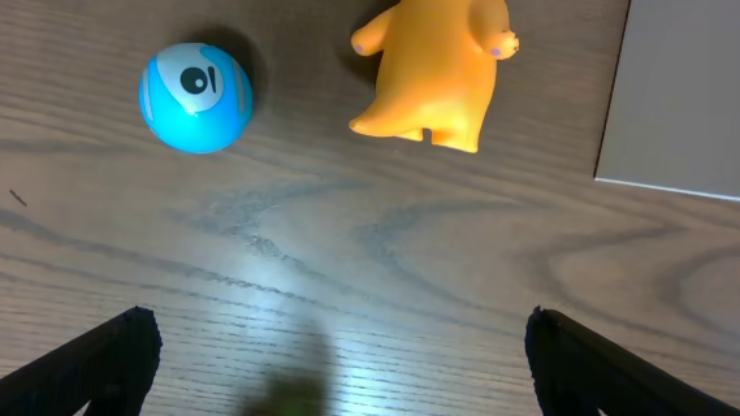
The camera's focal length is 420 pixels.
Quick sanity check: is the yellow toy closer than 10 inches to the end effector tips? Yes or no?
yes
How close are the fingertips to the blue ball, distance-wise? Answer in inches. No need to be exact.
6 inches
